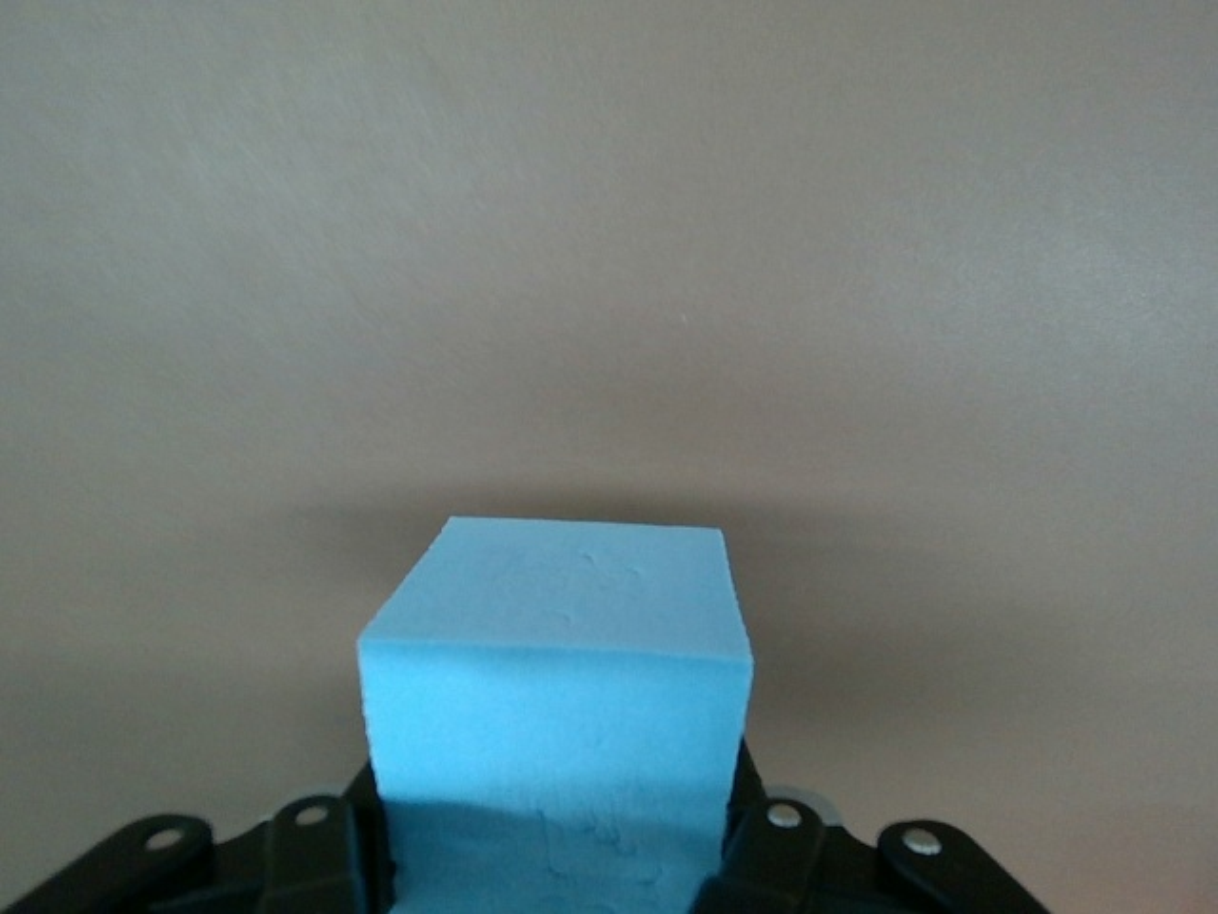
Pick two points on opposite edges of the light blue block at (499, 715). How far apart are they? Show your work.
Physical span ≈ 5.9 cm
Edges: (366, 715), (745, 715)
Span in the image = 745 − 366 = 379 px
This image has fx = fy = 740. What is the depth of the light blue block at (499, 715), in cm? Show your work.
Depth = focal length × physical span ÷ span in the image = 740 × 5.9 ÷ 379 = 11.5 cm
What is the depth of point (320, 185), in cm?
20.4
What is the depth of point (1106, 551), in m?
0.269
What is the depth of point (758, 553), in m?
0.246
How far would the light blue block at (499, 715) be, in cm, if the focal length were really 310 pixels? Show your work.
Depth = focal length × physical span ÷ span in the image = 310 × 5.9 ÷ 379 = 4.8 cm
